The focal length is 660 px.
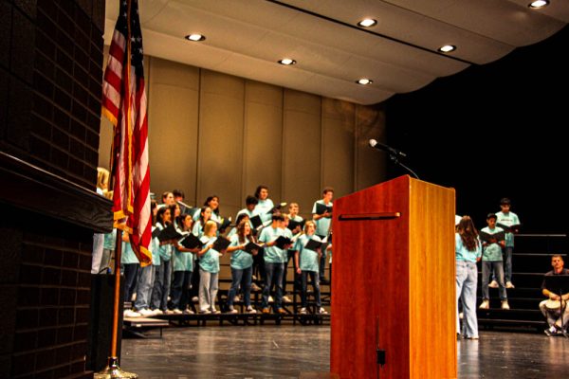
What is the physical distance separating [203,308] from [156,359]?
5420 mm

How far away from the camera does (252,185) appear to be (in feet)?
52.2

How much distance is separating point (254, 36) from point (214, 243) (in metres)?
4.49

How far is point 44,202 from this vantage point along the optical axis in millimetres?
2346

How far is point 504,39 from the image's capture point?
13.1 metres

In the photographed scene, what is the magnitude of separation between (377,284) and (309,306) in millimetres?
9598

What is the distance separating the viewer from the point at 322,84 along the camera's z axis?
16.1 metres

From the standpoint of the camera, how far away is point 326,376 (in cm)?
405

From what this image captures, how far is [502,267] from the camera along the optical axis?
42.2 feet

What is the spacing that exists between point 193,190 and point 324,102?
4.36 meters

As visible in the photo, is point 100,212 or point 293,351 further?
point 293,351

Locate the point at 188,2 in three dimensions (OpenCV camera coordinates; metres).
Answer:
(-1.67, -3.26, 11.56)

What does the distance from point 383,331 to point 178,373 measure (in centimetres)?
182

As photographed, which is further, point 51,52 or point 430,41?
point 430,41

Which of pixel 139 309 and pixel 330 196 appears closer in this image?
pixel 139 309

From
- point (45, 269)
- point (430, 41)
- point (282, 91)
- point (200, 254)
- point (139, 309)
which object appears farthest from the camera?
point (282, 91)

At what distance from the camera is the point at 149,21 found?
1226 centimetres

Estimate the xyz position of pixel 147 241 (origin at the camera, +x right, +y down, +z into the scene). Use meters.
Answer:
(-0.96, 0.36, 4.65)

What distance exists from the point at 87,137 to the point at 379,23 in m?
10.2

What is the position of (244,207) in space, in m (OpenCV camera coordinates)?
(-0.95, 0.44, 15.69)

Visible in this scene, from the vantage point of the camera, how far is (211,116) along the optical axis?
15297 millimetres

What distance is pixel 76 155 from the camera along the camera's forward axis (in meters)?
2.90

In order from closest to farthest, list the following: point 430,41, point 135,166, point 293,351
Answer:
point 135,166, point 293,351, point 430,41
